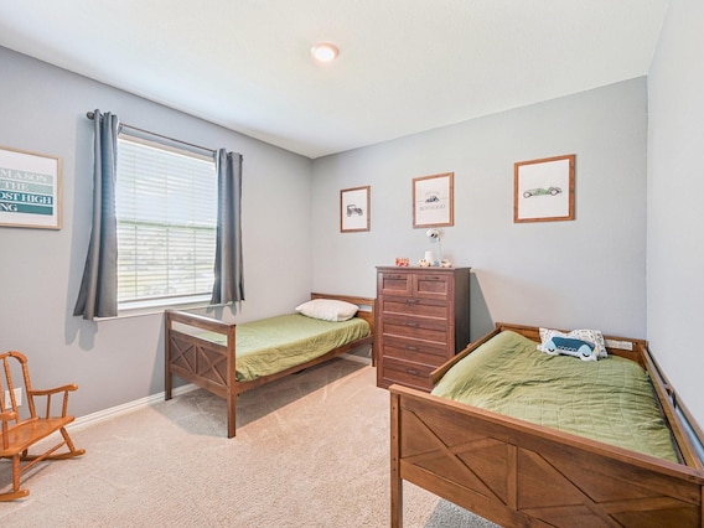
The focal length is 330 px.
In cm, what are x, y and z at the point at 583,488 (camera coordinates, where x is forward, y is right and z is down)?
(108, 74, 72)

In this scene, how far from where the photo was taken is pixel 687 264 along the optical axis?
151cm

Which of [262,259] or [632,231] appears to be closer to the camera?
[632,231]

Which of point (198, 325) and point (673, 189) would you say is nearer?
point (673, 189)

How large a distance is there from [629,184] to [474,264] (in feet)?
4.29

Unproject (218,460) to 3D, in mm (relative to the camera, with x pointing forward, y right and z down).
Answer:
(2072, -842, 1240)

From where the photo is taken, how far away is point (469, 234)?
329 cm

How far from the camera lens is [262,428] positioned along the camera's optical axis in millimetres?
2476

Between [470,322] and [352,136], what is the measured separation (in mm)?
2346

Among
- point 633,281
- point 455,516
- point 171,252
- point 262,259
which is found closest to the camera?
point 455,516

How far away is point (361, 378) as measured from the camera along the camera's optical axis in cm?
348

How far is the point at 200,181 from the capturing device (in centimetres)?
328

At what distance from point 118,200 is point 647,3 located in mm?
3690

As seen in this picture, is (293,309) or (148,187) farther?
(293,309)

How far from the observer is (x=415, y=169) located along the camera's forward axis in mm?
3618

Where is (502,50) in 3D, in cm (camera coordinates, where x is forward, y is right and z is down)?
(216, 97, -138)

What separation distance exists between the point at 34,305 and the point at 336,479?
2.33 metres

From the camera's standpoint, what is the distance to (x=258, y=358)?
2.57m

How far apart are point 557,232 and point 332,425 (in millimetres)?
2429

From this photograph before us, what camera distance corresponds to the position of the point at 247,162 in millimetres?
3669

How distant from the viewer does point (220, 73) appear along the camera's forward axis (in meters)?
2.40

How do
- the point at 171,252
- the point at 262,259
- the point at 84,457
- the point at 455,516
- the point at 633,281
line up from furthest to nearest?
the point at 262,259
the point at 171,252
the point at 633,281
the point at 84,457
the point at 455,516

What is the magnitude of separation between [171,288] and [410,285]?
2.24 meters
